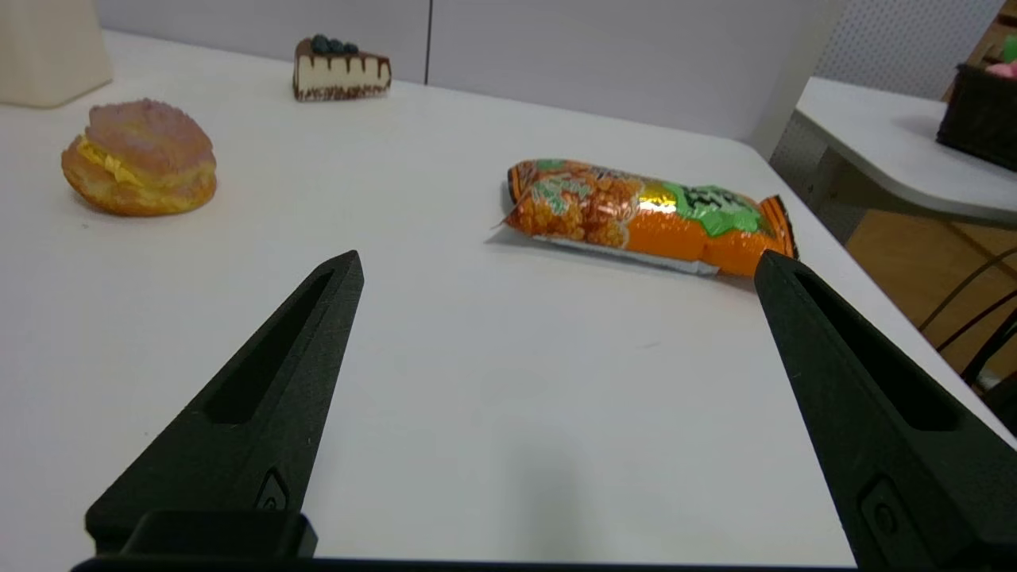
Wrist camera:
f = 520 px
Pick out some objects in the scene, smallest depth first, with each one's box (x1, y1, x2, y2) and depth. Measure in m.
- orange snack bag: [505, 159, 797, 276]; 0.339 m
- cake slice: [293, 34, 392, 101]; 0.498 m
- dark brown basket: [937, 64, 1017, 171]; 0.715 m

